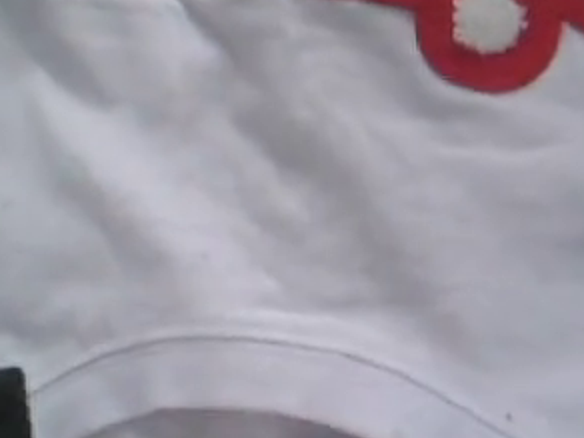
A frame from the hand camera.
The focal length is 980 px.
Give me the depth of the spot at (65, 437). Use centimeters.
27.1cm
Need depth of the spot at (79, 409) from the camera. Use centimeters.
26.9cm
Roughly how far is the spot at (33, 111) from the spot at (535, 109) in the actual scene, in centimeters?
13.4cm
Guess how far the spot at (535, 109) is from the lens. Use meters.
0.242m
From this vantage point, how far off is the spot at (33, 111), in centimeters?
27.1cm
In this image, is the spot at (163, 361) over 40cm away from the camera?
no
